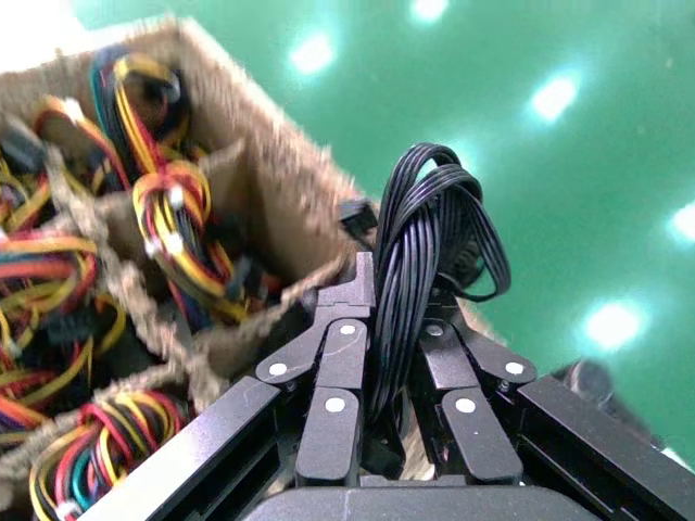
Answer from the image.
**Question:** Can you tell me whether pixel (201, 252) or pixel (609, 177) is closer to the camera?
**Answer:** pixel (201, 252)

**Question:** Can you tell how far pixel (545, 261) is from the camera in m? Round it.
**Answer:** 1.5

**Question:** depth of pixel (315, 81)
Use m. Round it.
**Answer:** 1.6

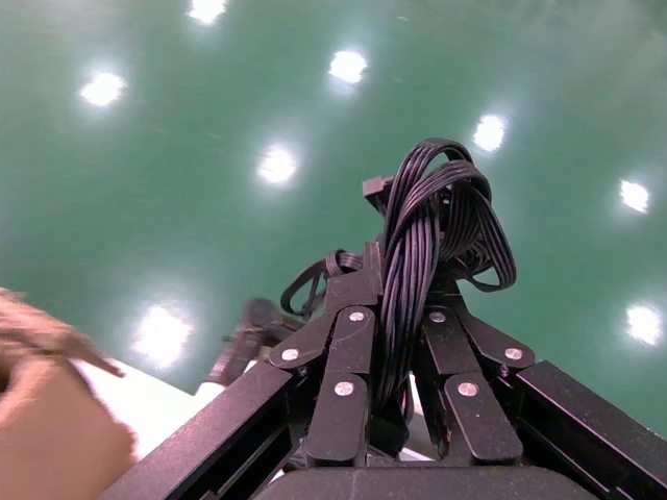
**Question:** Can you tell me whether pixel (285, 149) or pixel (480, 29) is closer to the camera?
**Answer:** pixel (285, 149)

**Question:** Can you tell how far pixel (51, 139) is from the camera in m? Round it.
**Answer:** 1.5

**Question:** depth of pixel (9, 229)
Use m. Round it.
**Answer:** 1.3

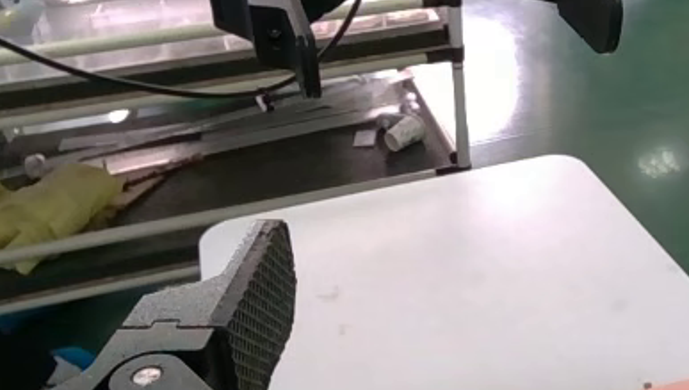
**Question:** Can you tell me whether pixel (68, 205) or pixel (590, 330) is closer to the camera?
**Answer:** pixel (590, 330)

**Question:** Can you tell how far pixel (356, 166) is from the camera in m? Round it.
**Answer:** 1.7

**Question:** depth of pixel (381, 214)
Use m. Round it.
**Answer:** 1.1

